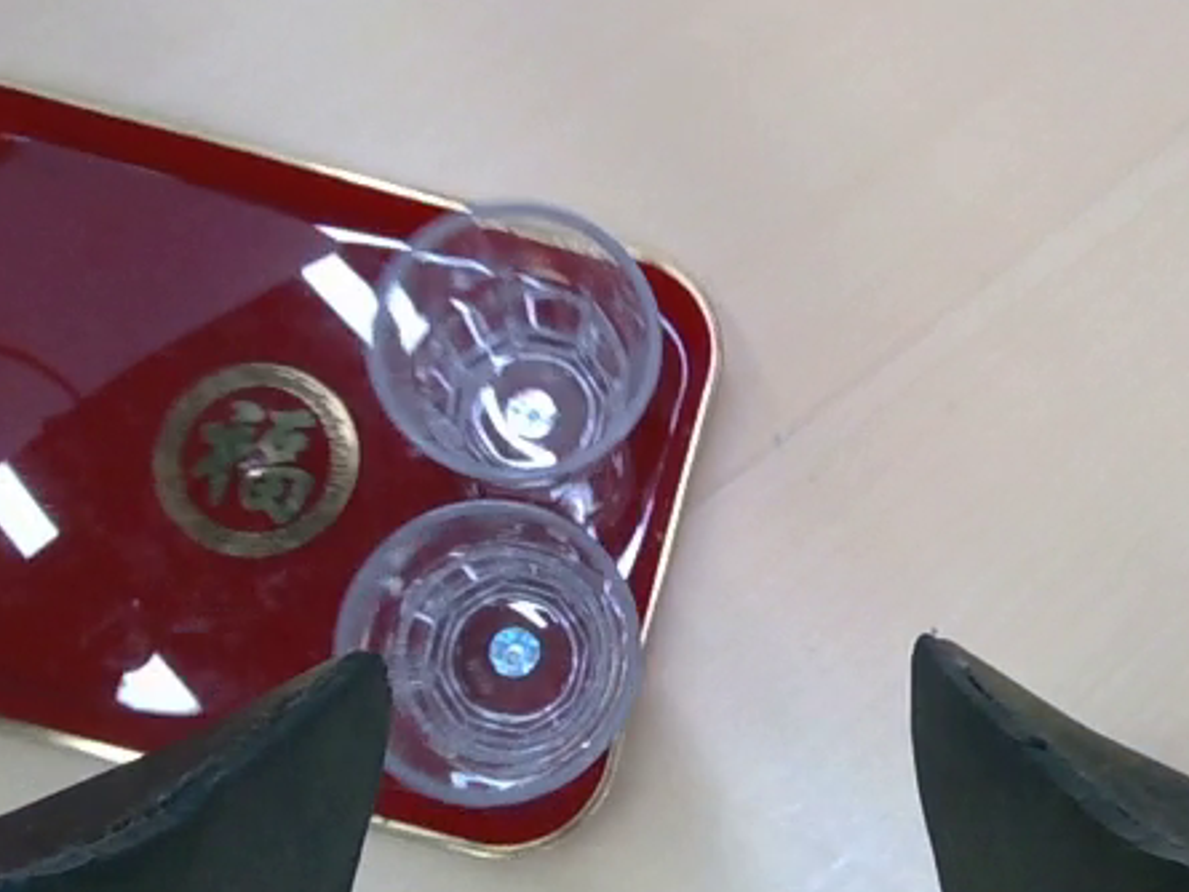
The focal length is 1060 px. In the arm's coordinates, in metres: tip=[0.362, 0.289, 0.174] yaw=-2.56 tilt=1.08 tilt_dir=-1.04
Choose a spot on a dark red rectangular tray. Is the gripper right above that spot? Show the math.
Dark red rectangular tray: at (65, 284)
Spot straight below the gripper: (624, 708)
Error right in the picture ≈ -0.157 m
Error up in the picture ≈ 0.119 m
Picture right, in the arm's axes = (cos(yaw), sin(yaw)) = (cos(-2.56), sin(-2.56)) = (-0.836, -0.549)
Picture up, in the arm's axes = (-sin(yaw), cos(yaw)) = (0.549, -0.836)
Move = error right · picture right + error up · picture up = -0.157 · (-0.836, -0.549) + 0.119 · (0.549, -0.836) = (0.197, -0.013) m
Goal = tip + move = (0.362, 0.289) + (0.197, -0.013) = (0.559, 0.276) m
Length of the move = √(0.197² + (-0.013)²) = 0.197 m
Lined up (within 0.02 m)? 0.197 ≥ 0.02, so no
